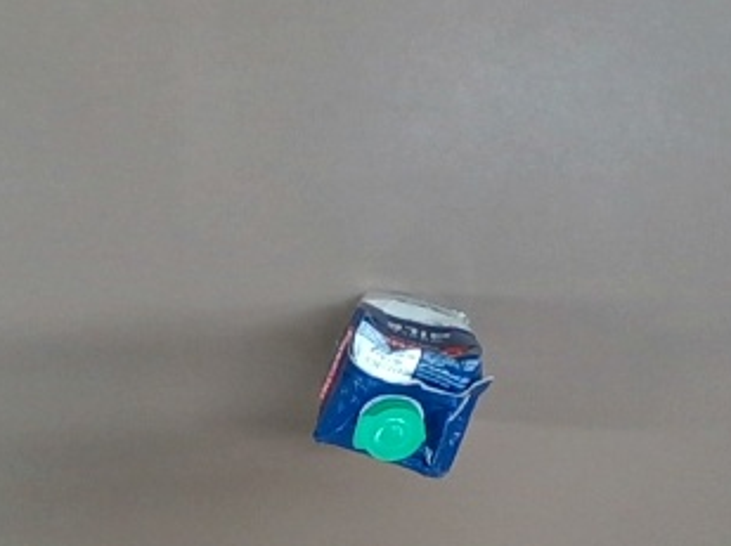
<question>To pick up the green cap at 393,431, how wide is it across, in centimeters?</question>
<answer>3.4 cm</answer>
